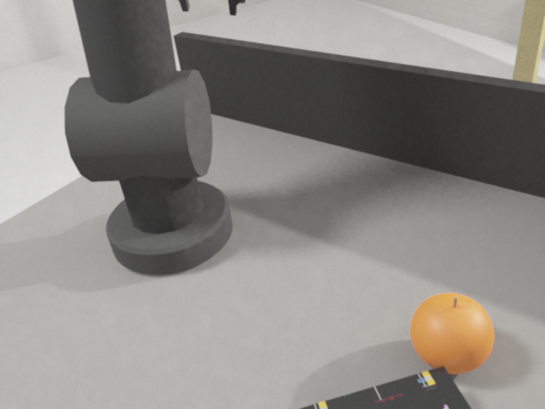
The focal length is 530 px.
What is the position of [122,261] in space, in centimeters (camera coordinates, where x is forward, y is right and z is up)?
(56.2, -15.9, -6.0)

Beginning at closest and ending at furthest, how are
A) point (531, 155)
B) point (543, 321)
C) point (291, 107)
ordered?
1. point (543, 321)
2. point (531, 155)
3. point (291, 107)

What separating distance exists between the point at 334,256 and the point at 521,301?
17.9cm

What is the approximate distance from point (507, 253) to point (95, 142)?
0.41 metres

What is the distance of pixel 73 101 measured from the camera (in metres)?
0.49

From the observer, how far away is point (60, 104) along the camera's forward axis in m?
2.65

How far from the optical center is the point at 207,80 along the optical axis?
2.716 feet

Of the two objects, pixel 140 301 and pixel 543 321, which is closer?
pixel 543 321

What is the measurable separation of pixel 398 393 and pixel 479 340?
0.236 feet

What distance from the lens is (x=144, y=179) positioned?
516 mm

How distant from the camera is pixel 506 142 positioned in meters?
0.59

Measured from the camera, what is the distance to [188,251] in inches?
21.29

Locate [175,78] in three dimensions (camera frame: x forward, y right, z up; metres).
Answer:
(0.486, -0.089, 0.115)

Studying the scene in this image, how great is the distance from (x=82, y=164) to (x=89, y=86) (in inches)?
2.88

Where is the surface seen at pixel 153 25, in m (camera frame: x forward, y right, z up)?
(0.463, -0.104, 0.156)

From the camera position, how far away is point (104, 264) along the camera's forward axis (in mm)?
578

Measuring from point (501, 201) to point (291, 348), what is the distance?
1.004ft

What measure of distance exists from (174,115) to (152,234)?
0.475 ft

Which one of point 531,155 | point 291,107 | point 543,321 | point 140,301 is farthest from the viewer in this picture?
point 291,107

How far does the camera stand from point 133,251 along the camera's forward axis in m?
0.54

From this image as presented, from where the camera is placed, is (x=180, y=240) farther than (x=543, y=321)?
Yes

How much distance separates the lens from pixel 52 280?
0.57m
